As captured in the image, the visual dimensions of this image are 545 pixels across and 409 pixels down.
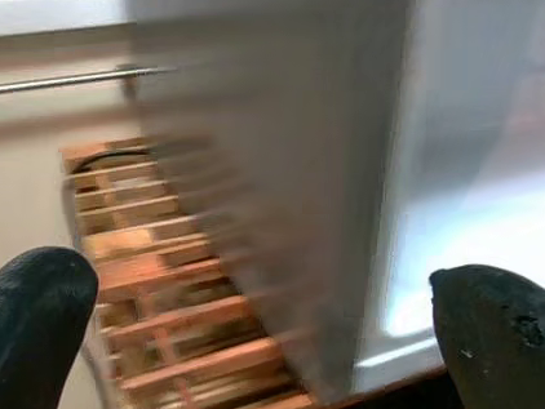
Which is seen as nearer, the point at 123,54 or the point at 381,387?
the point at 381,387

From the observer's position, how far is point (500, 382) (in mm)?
81

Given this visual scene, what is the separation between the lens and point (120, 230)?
0.435 m

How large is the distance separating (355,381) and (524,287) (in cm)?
18.2

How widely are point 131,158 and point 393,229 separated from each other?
420 mm

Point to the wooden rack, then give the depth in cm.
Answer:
(181, 299), 38.6 cm

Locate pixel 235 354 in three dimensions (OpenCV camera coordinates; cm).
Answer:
(-2.3, 9.3, 32.1)

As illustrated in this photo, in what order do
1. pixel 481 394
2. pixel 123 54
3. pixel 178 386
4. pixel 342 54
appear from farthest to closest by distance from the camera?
pixel 123 54 → pixel 178 386 → pixel 342 54 → pixel 481 394

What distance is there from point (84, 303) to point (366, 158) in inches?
5.53

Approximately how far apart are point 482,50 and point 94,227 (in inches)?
14.19

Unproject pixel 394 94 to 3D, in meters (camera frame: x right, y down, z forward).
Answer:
(0.042, -0.038, 0.187)

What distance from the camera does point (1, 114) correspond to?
532 millimetres

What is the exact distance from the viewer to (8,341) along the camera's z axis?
63 millimetres

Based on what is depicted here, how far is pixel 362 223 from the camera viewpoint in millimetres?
220

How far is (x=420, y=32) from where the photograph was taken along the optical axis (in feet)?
0.575

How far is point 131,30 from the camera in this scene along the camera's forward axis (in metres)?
0.546

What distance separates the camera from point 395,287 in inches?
9.48

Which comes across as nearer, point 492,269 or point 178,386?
point 492,269
